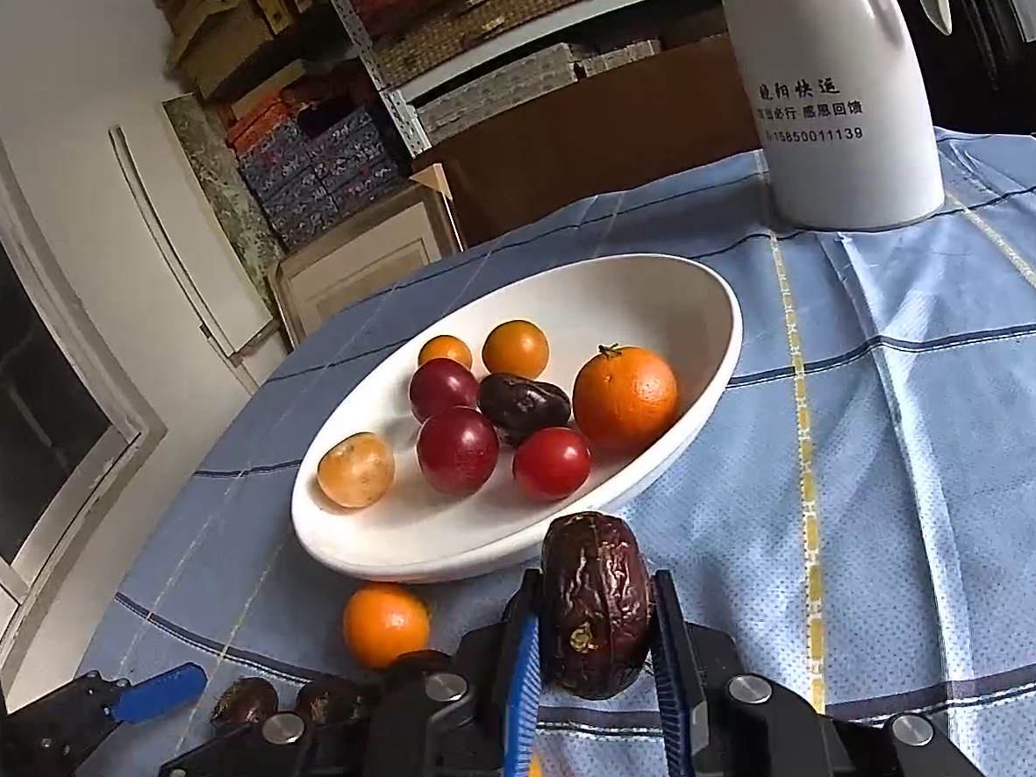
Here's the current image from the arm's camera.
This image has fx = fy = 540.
Compute the real length of the wrinkled date. Report lengths in centimeters. Answer in JSON.
Answer:
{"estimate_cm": 4}
I need the width of the wrinkled date. Report lengths in centimeters. Answer in JSON.
Answer:
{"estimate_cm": 2}
What's the range from the camera to the wrinkled date in centimeters? Answer in JSON.
Answer:
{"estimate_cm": 10}
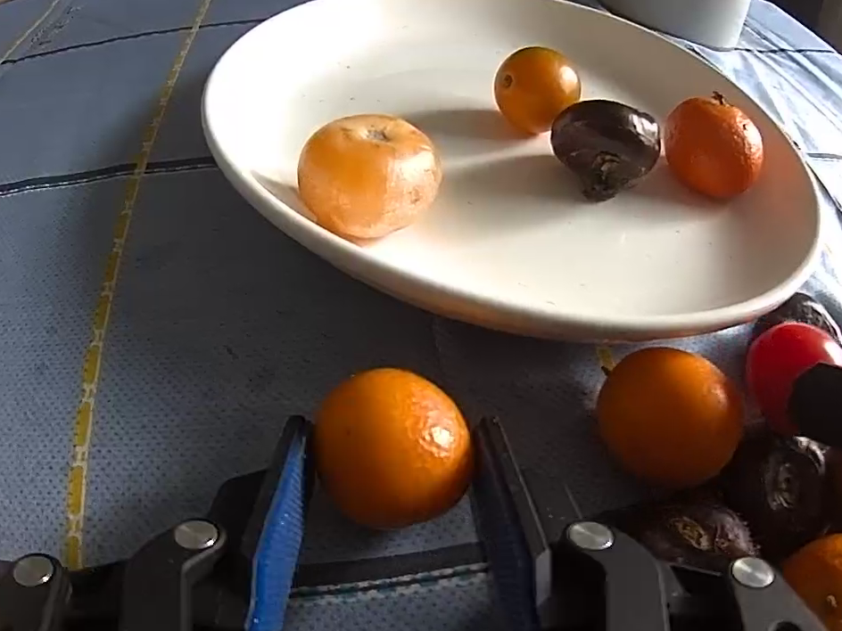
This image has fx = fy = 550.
I need the width of the round orange tangerine. Report lengths in centimeters. Answer in JSON.
Answer:
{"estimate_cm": 3}
What's the range from the camera to the round orange tangerine in centimeters? Answer in JSON.
Answer:
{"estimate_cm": 10}
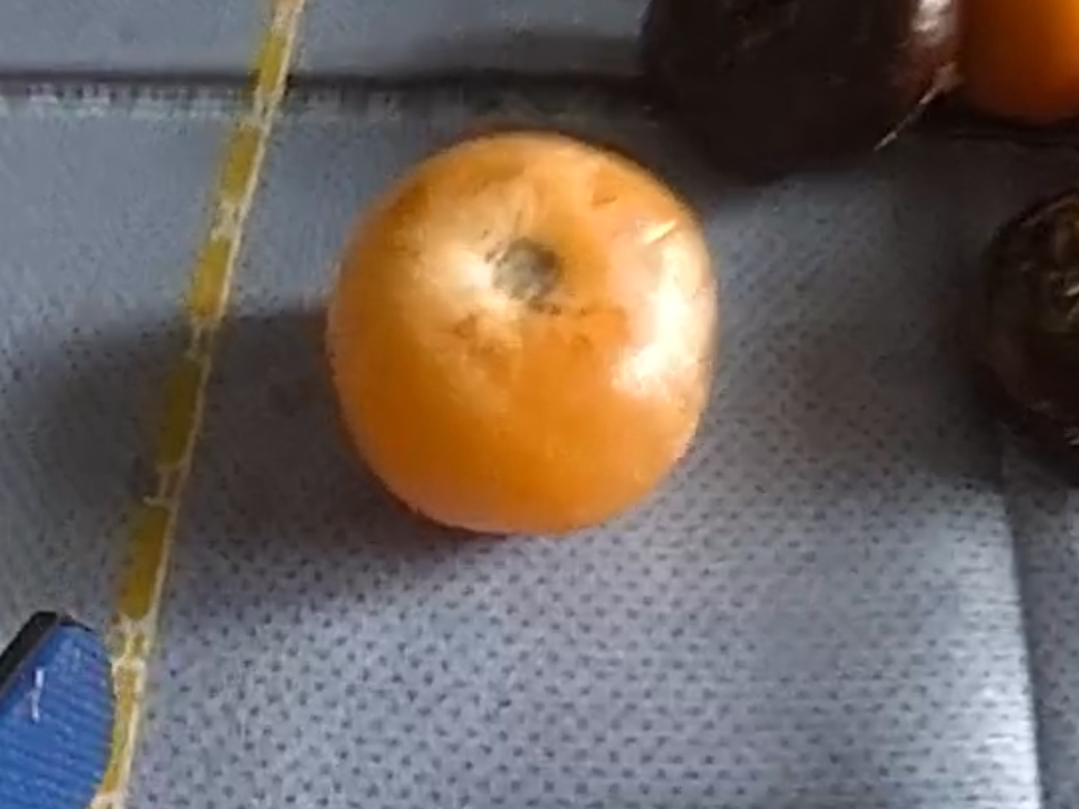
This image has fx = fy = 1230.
I need the width of the lone tangerine. Report lengths in centimeters. Answer in JSON.
Answer:
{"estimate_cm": 4}
What's the range from the camera to the lone tangerine in centimeters? Answer in JSON.
Answer:
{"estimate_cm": 12}
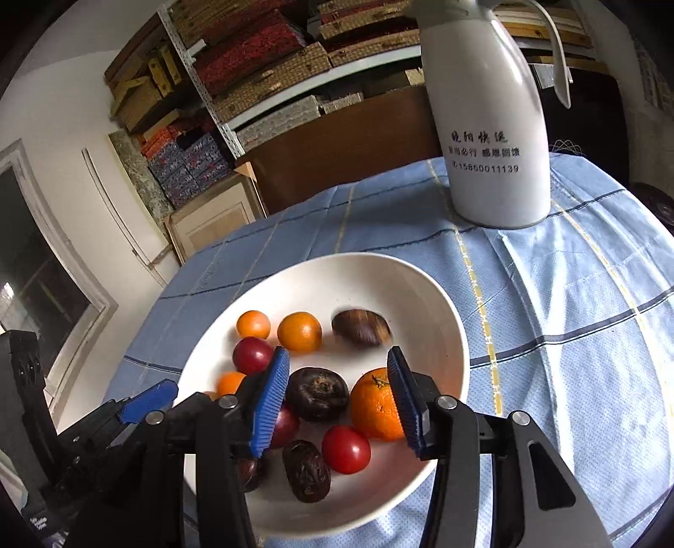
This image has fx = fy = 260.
I need the width of the brown oval fruit seen at [360, 326]. Report lengths in centimeters. Answer in JSON.
Answer:
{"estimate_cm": 3}
What's the range from the camera to the mandarin in centimeters? Answer in JSON.
Answer:
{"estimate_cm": 13}
